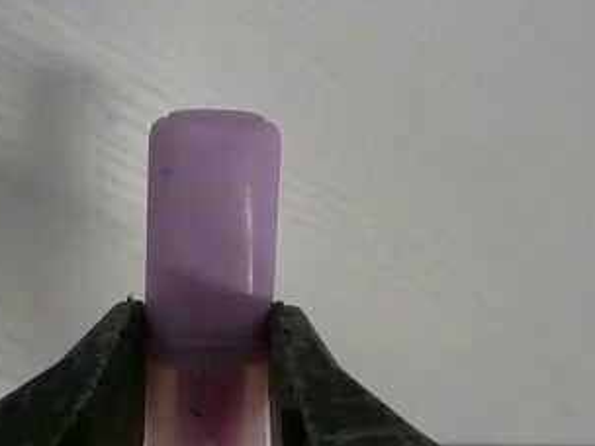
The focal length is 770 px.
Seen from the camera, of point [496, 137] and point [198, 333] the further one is point [496, 137].
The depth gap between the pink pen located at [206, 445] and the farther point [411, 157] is four inches.
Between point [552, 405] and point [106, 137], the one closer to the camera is point [106, 137].
